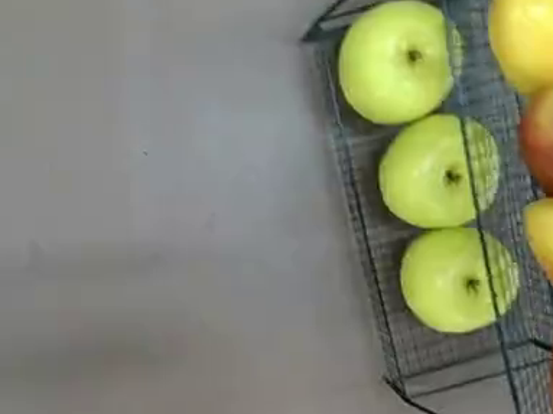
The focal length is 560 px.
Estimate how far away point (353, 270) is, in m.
0.628
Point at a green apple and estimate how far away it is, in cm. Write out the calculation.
Location: (425, 178)
Edges: (380, 170), (498, 170)
Apparent size = 498 - 380 = 118 px
True size ≈ 10.9 cm
Distance from the camera = focal length * true size / apparent size = 560 * 10.9 / 118 = 51.7 cm
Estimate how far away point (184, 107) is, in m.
0.588
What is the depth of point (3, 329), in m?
0.615
